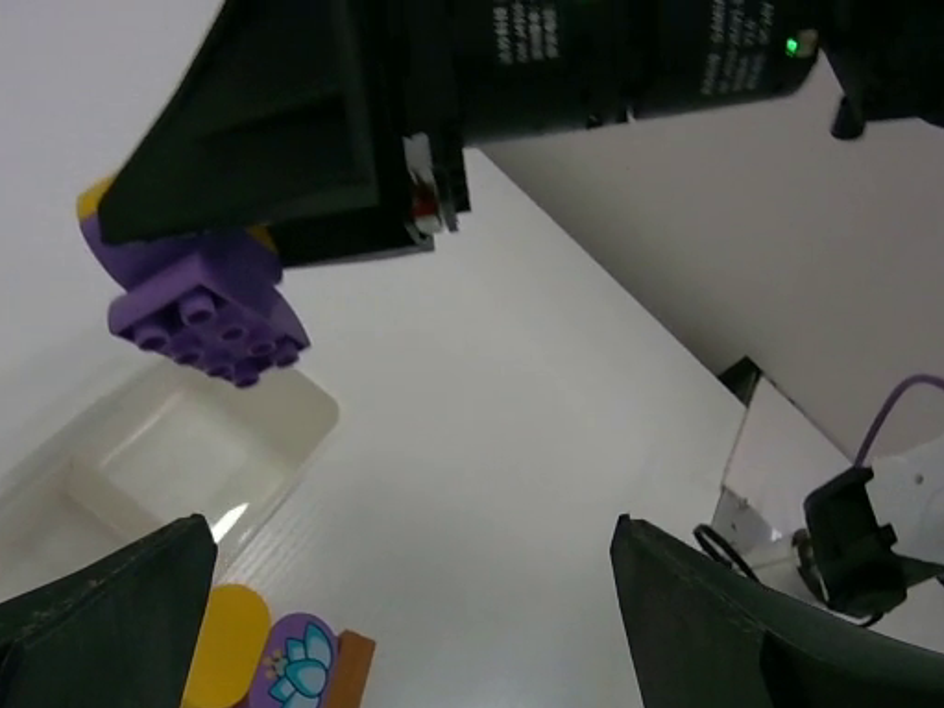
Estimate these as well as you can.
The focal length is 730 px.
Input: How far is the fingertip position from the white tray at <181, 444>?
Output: 12.1 inches
